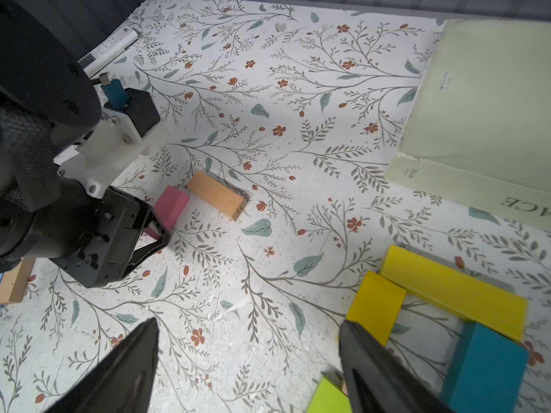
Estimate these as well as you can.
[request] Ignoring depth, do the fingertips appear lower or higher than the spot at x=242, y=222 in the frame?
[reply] lower
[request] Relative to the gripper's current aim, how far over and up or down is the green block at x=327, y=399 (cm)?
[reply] 5.5 centimetres to the right, 10.6 centimetres down
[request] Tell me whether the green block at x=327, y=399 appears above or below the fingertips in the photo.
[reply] below
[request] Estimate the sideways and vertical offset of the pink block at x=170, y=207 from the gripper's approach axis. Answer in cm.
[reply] 9.7 centimetres to the left, 3.9 centimetres down
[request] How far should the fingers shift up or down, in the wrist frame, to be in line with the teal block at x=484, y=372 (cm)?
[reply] 7.6 centimetres down
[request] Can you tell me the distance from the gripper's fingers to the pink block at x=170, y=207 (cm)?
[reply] ~20.7 centimetres
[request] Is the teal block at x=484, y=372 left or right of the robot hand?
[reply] right
